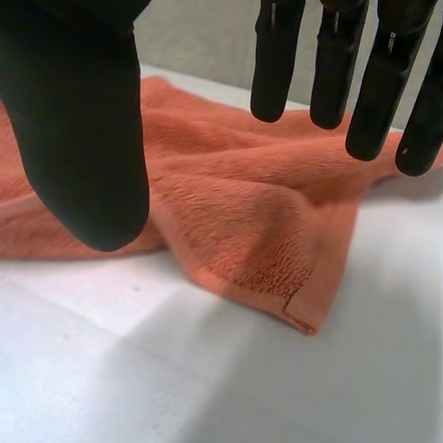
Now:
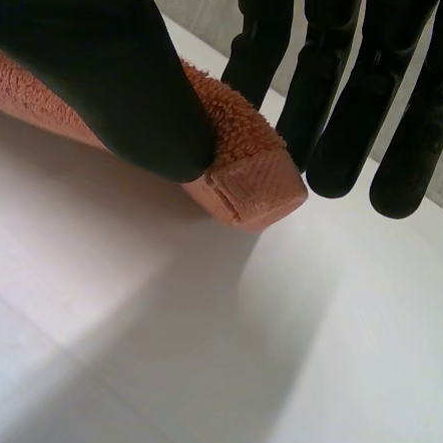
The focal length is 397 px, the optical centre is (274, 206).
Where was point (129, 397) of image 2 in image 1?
out of view
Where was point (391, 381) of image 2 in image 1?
out of view
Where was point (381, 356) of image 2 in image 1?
out of view
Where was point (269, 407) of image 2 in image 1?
out of view
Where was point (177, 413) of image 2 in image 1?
out of view
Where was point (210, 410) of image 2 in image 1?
out of view
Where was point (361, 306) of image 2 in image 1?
out of view
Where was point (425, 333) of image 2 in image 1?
out of view
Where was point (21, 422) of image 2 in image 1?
out of view
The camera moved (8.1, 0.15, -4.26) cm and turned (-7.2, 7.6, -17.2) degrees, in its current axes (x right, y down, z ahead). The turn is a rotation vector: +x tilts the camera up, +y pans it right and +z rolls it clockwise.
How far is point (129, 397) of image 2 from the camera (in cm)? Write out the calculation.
Match in image 1: out of view, so can't triangulate
Estimated depth: about 16.3 cm
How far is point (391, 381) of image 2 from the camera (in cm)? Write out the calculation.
Match in image 1: out of view, so can't triangulate
Estimated depth: about 25.5 cm
